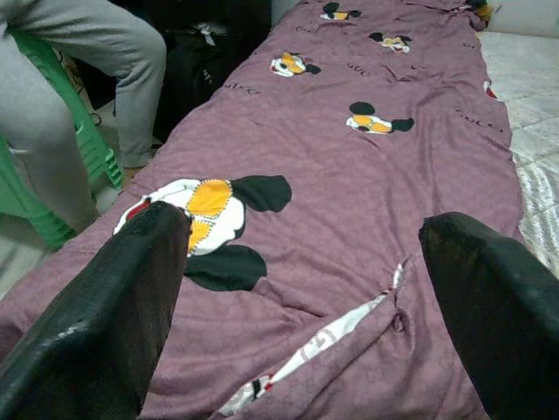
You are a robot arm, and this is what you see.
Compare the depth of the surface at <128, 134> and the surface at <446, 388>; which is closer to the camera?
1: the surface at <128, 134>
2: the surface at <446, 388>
2
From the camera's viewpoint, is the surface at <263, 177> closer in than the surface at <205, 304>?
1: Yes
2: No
2
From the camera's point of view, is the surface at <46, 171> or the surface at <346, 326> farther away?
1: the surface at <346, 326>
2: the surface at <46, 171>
2
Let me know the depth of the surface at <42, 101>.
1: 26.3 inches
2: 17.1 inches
1
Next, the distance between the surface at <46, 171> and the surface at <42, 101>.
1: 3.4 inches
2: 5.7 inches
2
